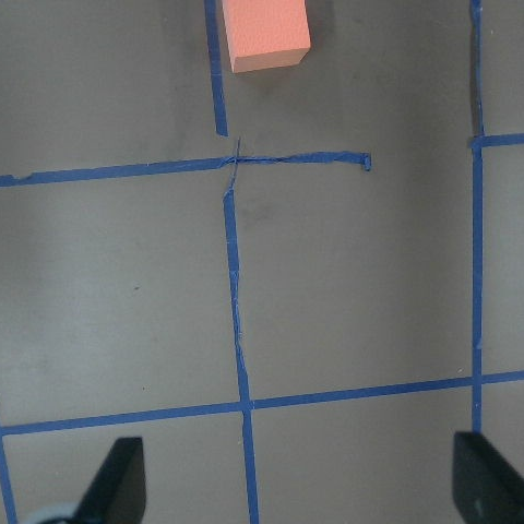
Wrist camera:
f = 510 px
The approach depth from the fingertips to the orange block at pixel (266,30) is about 0.252 metres.
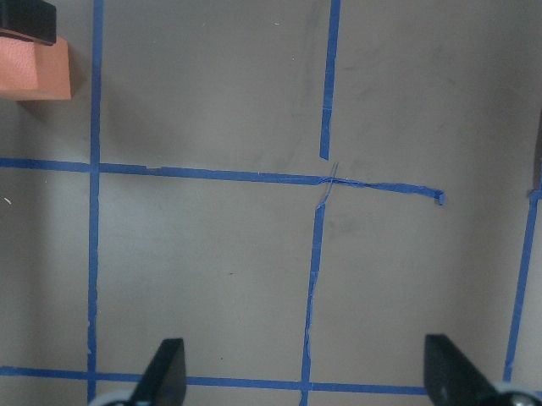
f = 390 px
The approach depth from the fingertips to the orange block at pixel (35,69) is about 0.202 metres.
